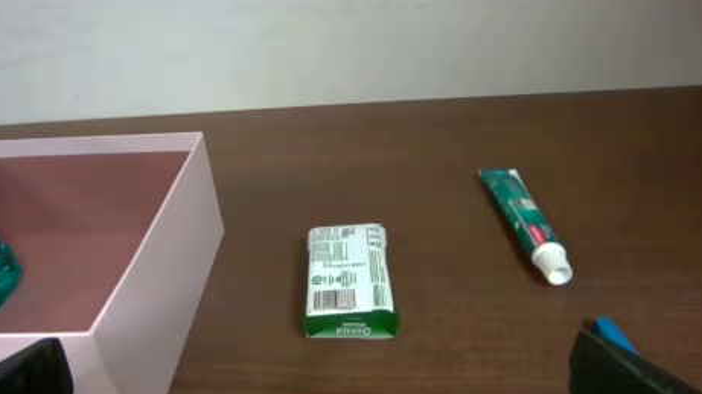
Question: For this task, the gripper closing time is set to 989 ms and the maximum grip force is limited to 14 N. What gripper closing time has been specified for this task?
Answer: 989 ms

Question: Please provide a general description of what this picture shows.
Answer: A brown table holds a pale pink open box, a white and green package, a green tube with a white cap, and a partly hidden blue item, with dark gripper tips at the lower edges.

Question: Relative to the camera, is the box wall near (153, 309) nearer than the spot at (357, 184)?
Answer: yes

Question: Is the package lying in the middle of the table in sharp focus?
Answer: No, slightly soft

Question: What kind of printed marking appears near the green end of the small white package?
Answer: A black barcode

